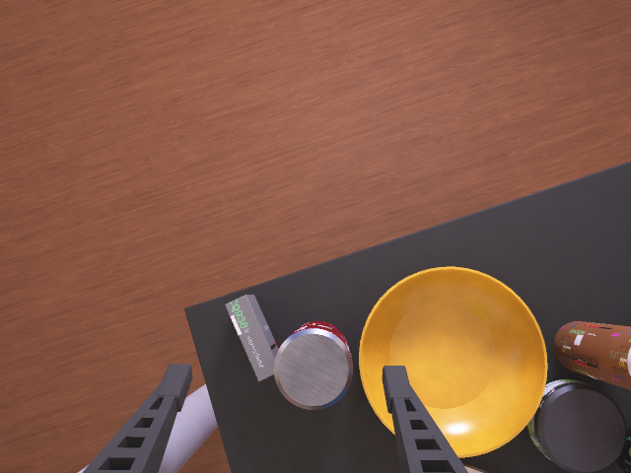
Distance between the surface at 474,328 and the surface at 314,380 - 0.207 meters
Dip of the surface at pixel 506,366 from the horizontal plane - 31 degrees
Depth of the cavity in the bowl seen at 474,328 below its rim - 0.043 meters
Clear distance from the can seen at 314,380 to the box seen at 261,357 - 0.004 meters
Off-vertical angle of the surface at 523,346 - 41 degrees
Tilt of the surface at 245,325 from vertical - 90 degrees
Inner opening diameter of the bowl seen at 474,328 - 0.176 meters
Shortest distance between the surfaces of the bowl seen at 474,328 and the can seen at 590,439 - 0.011 meters
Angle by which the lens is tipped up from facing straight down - 7 degrees
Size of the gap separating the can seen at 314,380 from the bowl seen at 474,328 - 0.008 meters
